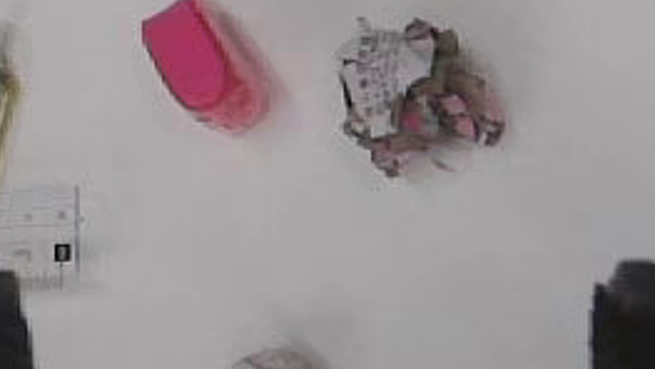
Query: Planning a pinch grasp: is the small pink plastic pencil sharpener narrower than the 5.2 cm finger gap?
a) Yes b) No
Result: a
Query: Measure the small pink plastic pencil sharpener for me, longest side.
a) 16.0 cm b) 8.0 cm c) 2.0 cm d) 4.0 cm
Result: d
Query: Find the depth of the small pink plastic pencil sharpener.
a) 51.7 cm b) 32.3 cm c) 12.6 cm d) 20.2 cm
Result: b
